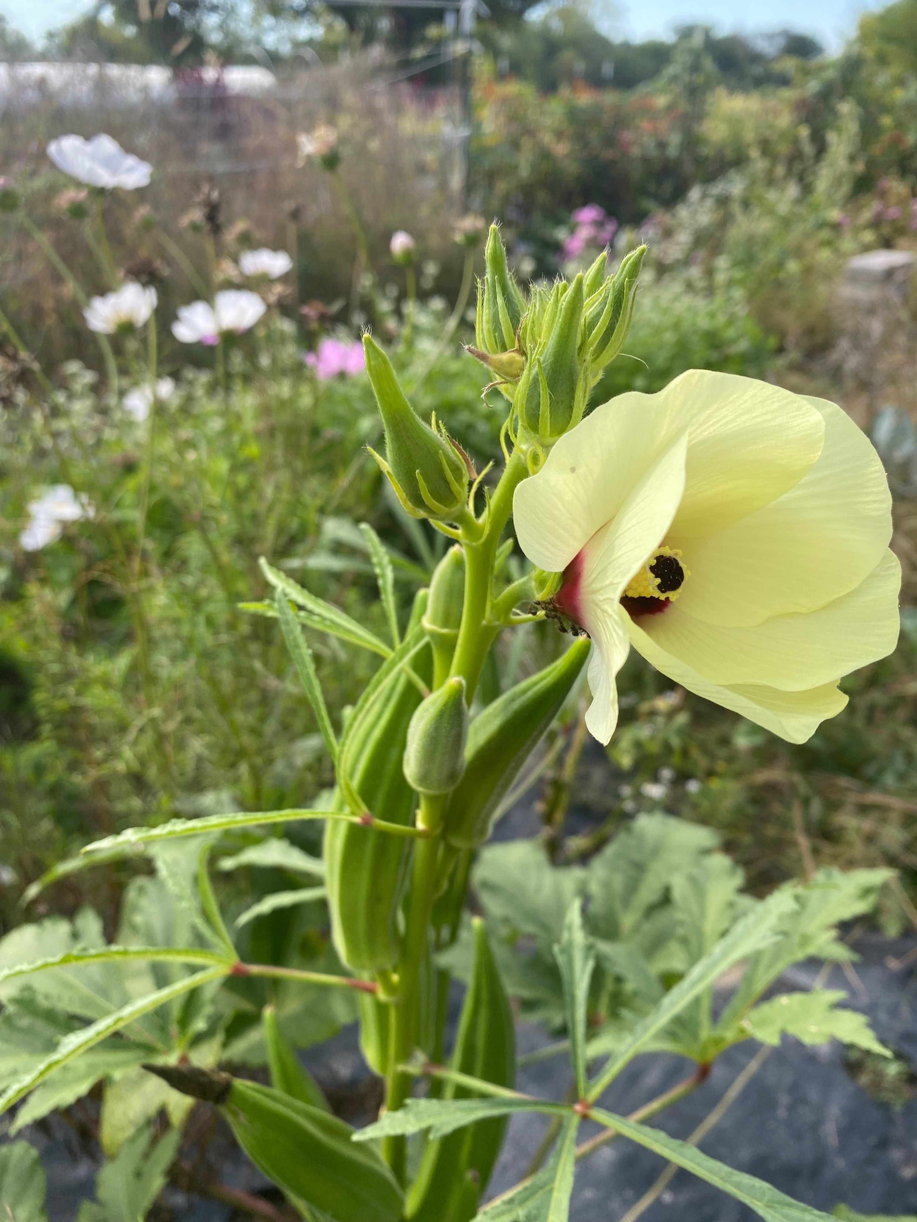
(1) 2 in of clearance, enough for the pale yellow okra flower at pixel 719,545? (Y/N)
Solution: N.
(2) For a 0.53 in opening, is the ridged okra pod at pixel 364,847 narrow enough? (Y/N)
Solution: N.
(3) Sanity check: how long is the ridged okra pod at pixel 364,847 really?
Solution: About 4.8 in.
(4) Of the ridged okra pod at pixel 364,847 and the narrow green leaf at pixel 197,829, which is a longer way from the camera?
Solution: The ridged okra pod.
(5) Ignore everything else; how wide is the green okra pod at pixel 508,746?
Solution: About 0.8 in.
